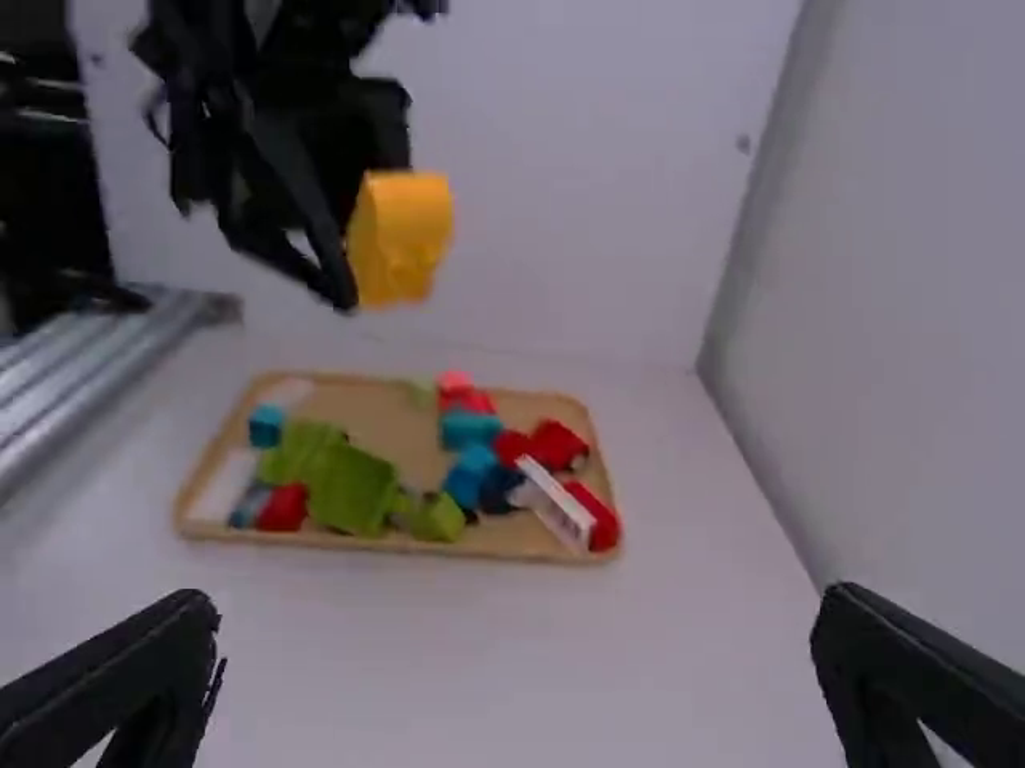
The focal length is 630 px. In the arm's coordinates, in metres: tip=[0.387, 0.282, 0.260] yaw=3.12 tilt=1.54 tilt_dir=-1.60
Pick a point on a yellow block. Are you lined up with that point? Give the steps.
Yellow block: at (401, 224)
Going straight down, the gripper lands: below the picture
Offset right in the picture ≈ -0.042 m
Offset up in the picture ≈ 0.144 m
Picture right, in the arm's axes = (cos(yaw), sin(yaw)) = (cos(3.12), sin(3.12)) = (-1.000, 0.022)
Picture up, in the arm's axes = (-sin(yaw), cos(yaw)) = (-0.022, -1.000)
Move = offset right × picture right + offset up × picture up = -0.042 × (-1.000, 0.022) + 0.144 × (-0.022, -1.000) = (0.039, -0.145) m
Goal = tip + move = (0.387, 0.282) + (0.039, -0.145) = (0.426, 0.137) m
Distance to move = √(0.039² + (-0.145)²) = 0.150 m
Lined up (within 0.02 m)? 0.150 ≥ 0.02, so no
